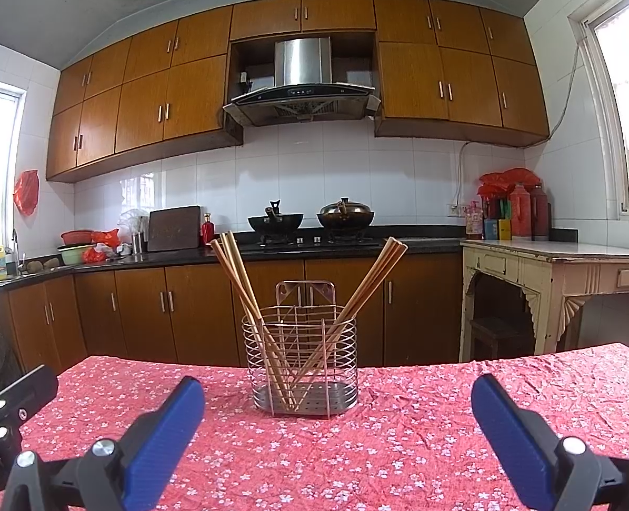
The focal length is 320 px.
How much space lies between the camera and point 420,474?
25.6 cm

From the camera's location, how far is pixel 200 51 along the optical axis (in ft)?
5.53

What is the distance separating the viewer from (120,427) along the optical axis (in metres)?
0.34

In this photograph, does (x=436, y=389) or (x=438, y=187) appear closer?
(x=436, y=389)

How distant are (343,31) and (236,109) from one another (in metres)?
0.81

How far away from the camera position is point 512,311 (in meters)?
1.45

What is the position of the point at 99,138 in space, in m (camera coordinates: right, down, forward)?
(-1.492, -0.846, 1.779)

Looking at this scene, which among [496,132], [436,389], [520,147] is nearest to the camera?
[436,389]

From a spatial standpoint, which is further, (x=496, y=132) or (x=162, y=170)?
(x=162, y=170)

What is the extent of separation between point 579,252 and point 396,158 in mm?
1499

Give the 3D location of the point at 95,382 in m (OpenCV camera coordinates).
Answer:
(-0.406, 0.215, 0.455)

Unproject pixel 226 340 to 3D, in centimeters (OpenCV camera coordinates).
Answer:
(-46.8, 43.3, 161.1)

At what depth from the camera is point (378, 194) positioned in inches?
80.71

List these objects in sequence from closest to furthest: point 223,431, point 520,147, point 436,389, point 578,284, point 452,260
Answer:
point 223,431
point 436,389
point 578,284
point 452,260
point 520,147

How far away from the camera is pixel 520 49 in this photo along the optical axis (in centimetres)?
153.1

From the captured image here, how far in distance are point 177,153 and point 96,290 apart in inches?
42.06

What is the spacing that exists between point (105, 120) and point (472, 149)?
2553mm

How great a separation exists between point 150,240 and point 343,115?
155.7 cm

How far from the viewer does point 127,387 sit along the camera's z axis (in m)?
0.46

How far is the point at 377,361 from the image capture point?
1573 mm

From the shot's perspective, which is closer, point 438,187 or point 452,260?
point 452,260

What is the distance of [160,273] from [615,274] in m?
1.97

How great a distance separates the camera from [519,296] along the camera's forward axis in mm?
1446
